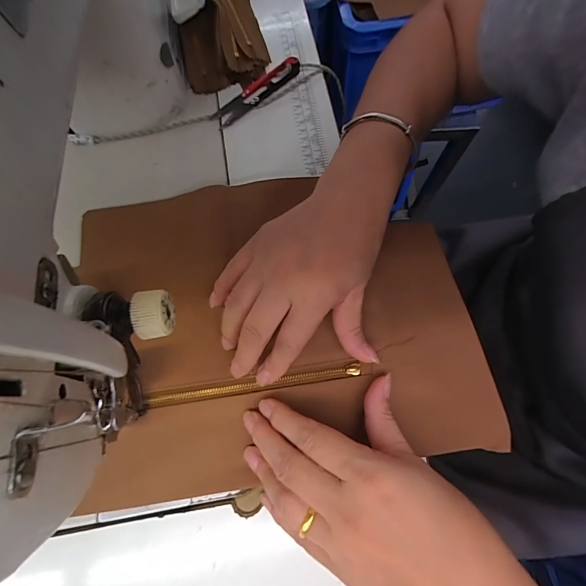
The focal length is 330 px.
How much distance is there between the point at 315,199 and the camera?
22.7 centimetres

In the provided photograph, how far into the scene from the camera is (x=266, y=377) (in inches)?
9.50

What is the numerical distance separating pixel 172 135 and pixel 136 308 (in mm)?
249

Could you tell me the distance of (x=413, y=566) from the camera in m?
0.17

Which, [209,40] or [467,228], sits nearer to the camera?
[209,40]

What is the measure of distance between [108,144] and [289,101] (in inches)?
7.16

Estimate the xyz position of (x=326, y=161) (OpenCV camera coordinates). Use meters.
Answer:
(0.031, -0.124, 0.306)

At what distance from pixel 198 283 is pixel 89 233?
0.359 feet

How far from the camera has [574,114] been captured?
0.23 metres

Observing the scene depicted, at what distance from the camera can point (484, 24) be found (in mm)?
239

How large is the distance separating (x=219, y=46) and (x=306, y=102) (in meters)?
0.10

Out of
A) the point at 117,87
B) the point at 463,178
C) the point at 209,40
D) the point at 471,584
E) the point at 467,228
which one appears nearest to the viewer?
the point at 471,584

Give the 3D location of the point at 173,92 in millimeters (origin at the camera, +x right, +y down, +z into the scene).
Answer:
(-113, -189, 309)

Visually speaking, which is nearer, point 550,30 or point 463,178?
point 550,30

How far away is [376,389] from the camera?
0.23 m

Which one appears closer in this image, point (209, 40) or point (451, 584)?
point (451, 584)

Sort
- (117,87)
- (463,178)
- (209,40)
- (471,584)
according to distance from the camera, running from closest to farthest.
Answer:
(471,584) → (117,87) → (209,40) → (463,178)

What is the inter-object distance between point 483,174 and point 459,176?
0.202 ft

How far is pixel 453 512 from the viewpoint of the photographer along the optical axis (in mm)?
180

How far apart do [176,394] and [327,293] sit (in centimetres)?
13.8

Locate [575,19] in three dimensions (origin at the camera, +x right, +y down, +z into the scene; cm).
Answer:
(17.4, -16.8, 20.1)

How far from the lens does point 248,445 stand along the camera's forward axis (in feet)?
0.77

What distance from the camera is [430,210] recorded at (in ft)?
2.91
